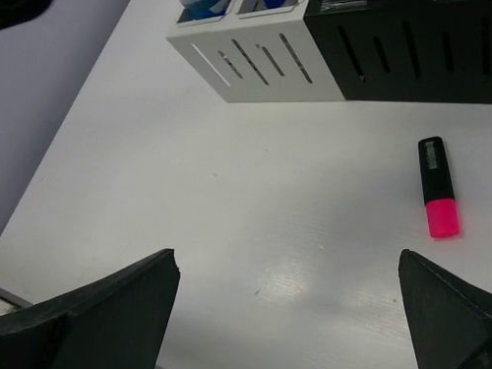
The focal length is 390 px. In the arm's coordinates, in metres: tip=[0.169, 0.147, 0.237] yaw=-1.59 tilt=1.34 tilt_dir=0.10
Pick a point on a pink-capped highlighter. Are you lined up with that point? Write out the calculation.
Pink-capped highlighter: at (441, 204)
Going straight down, the gripper lands at: (410, 334)
Gap right in the picture: about 0.043 m
Gap up in the picture: about 0.109 m
Picture right, in the arm's axes = (cos(yaw), sin(yaw)) = (cos(-1.59), sin(-1.59)) = (-0.019, -1.000)
Picture up, in the arm's axes = (-sin(yaw), cos(yaw)) = (1.000, -0.019)
Move = gap right * picture right + gap up * picture up = 0.043 * (-0.019, -1.000) + 0.109 * (1.000, -0.019) = (0.108, -0.045) m
Target = tip + move = (0.169, 0.147) + (0.108, -0.045) = (0.277, 0.102) m
Distance to move = sqrt(0.108^2 + (-0.045)^2) = 0.117 m
Lined up (within 0.02 m)? 0.117 >= 0.02, so no
